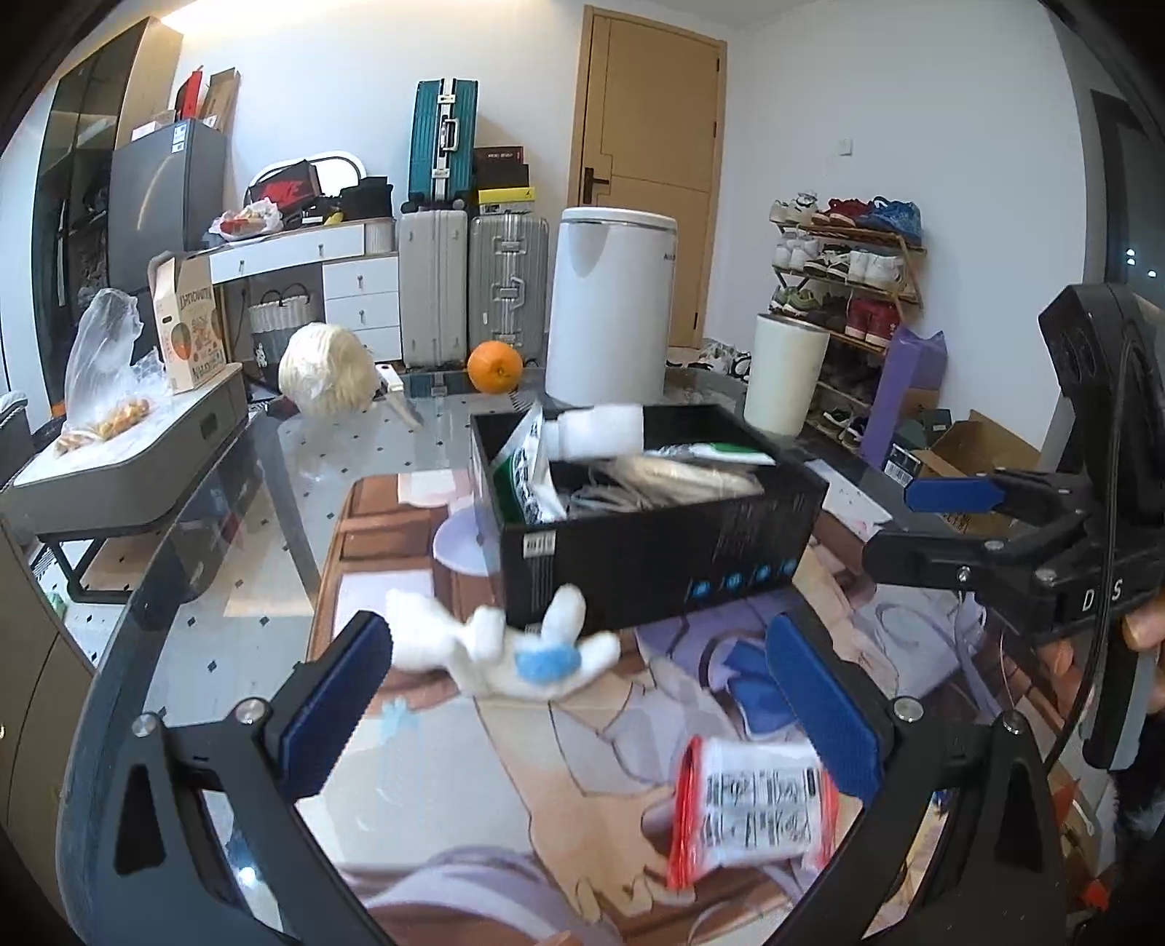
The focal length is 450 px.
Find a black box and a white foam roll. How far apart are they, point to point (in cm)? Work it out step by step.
Black box: pixel (655, 560), depth ~ 20.1 cm
White foam roll: pixel (605, 429), depth ~ 19.9 cm
Gap in the image plane ~ 6.4 cm
Depth gap = 20.1 - 19.9 = 0.2 cm
Straight-line distance = sqrt(gap in the image plane**2 + depth gap**2) = sqrt(6.4**2 + 0.2**2) = 6.4 cm
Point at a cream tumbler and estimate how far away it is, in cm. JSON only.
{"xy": [791, 370], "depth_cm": 41.4}
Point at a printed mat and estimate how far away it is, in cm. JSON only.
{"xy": [452, 785], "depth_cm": 13.9}
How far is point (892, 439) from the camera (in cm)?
125.5
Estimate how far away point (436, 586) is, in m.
0.237
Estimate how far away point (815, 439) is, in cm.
47.9
